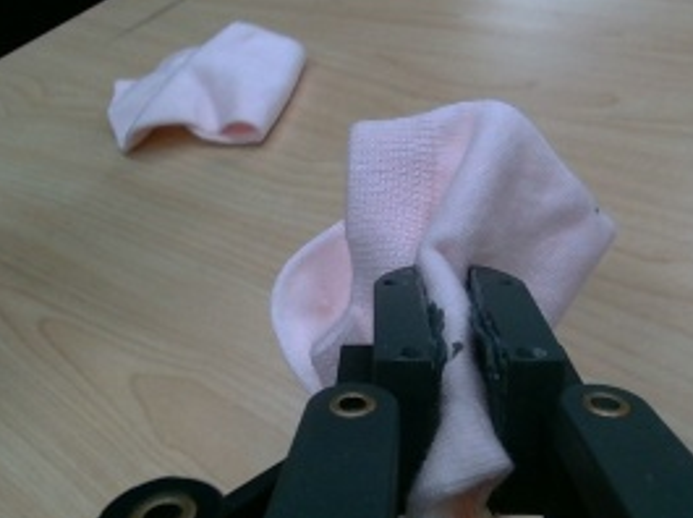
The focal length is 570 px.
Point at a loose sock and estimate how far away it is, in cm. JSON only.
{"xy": [210, 82], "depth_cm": 30.1}
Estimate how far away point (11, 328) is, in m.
0.228
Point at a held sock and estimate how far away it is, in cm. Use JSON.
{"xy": [474, 194], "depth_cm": 9.2}
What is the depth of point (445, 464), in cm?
7.0
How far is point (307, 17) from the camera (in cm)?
38.1
